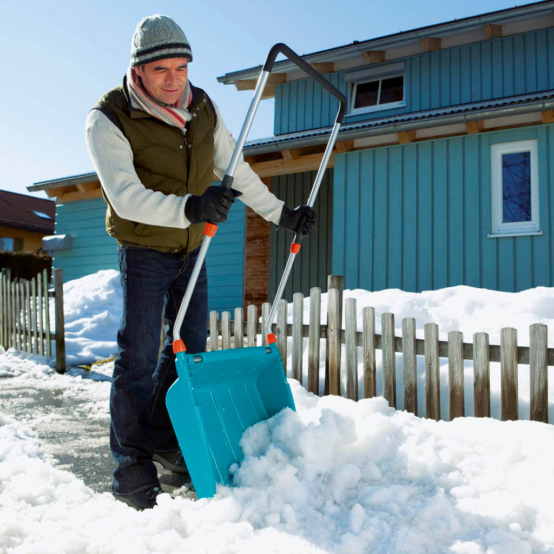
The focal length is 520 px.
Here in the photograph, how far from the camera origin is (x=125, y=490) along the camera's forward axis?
2100mm

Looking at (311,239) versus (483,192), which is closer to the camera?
(483,192)

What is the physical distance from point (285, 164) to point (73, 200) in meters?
5.52

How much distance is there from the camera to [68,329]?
323 inches

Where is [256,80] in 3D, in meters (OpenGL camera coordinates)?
(-0.41, 3.86, -10.24)

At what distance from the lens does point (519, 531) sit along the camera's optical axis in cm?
166

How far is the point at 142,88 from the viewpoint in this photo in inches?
85.7

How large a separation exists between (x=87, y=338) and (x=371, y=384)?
5.45m

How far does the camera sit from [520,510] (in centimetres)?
178

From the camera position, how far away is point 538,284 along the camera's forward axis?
620cm

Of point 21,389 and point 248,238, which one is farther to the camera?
point 248,238

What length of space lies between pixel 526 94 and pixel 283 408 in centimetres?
692

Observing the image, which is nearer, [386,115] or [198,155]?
[198,155]

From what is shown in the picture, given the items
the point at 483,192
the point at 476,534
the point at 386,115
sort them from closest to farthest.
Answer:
1. the point at 476,534
2. the point at 483,192
3. the point at 386,115

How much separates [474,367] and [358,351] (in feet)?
3.19

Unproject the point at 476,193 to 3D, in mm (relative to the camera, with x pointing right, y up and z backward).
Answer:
(2574, 1079, -6727)

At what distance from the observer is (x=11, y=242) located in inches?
974

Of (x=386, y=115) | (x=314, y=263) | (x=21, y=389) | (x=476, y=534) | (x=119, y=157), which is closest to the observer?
(x=476, y=534)

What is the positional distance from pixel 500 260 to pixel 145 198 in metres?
5.53

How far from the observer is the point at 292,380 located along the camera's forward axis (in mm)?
3939

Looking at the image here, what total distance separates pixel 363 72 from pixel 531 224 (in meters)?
4.45

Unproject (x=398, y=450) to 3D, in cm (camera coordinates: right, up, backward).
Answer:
(50, -72, -215)

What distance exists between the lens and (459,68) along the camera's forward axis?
8477mm
